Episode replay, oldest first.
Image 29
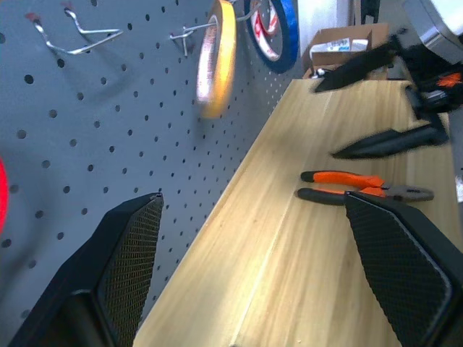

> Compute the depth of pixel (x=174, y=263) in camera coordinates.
Approximately 13.1 inches.
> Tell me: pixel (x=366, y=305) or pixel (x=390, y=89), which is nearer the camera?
Pixel (x=366, y=305).
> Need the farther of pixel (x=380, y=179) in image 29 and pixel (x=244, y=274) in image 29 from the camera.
Pixel (x=380, y=179) in image 29.
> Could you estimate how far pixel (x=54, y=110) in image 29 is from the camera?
Approximately 7.1 inches.
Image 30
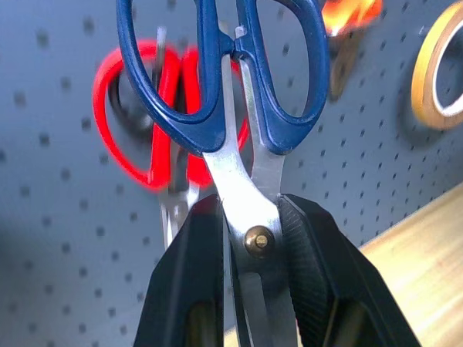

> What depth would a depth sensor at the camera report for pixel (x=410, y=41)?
Approximately 10.2 inches.
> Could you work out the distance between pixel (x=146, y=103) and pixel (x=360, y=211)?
Approximately 11.7 inches.
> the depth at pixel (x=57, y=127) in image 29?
Approximately 7.2 inches.
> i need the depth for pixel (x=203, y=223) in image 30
Approximately 3.1 inches.
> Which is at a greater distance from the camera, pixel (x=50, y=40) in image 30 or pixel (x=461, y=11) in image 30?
Pixel (x=461, y=11) in image 30.
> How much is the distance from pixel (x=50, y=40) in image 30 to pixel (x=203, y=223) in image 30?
Approximately 5.3 inches.
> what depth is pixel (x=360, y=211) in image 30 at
Approximately 12.8 inches.
